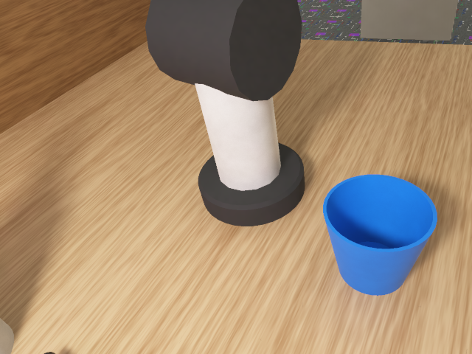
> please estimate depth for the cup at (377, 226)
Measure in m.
0.369 m.
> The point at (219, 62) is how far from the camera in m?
0.300 m.
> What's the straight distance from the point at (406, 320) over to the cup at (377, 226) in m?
0.090 m.
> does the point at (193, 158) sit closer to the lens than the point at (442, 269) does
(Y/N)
N.
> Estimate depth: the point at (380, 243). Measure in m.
0.378 m.
